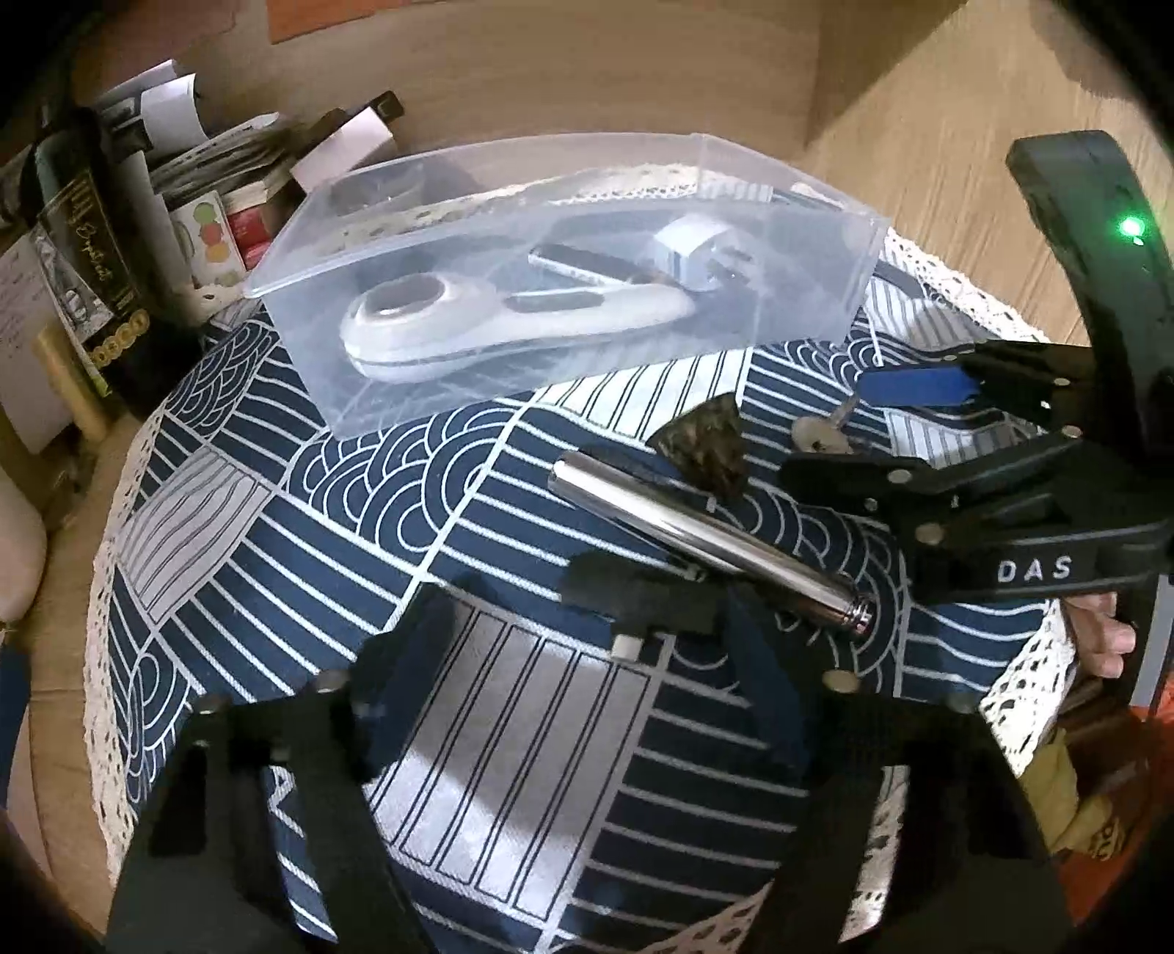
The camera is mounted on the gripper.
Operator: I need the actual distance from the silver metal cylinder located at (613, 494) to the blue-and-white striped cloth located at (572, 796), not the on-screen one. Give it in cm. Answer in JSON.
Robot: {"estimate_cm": 8.5}
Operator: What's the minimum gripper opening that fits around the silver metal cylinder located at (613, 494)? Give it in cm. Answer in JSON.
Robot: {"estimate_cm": 1.3}
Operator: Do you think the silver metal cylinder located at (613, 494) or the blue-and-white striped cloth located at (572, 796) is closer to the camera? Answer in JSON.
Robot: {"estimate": "blue-and-white striped cloth"}
